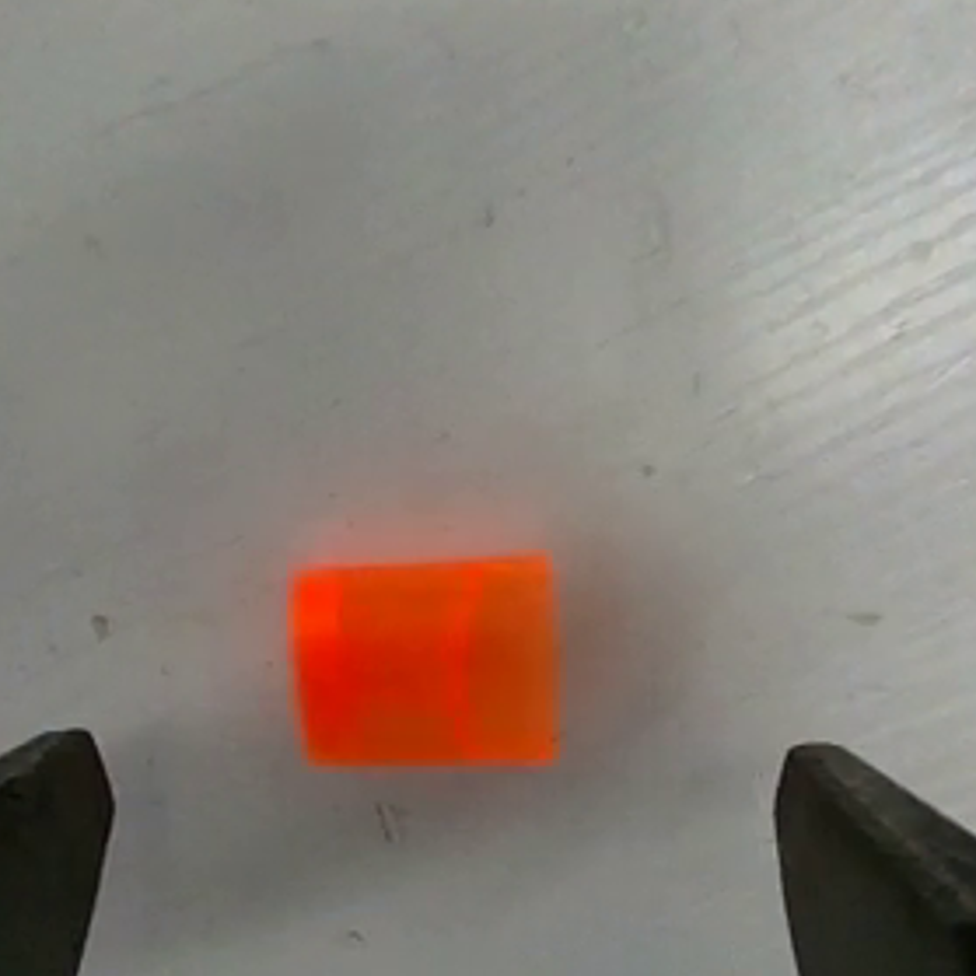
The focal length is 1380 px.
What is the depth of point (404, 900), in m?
0.189
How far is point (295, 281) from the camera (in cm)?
15.5
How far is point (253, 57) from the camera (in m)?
0.146
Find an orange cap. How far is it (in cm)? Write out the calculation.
Position in the image: (421, 659)
Edges: (295, 661), (554, 661)
Span in the image = 554 - 295 = 259 px
True span ~ 3.0 cm
Distance from the camera = focal length * true span / span in the image = 1380 * 3.0 / 259 = 16.0 cm
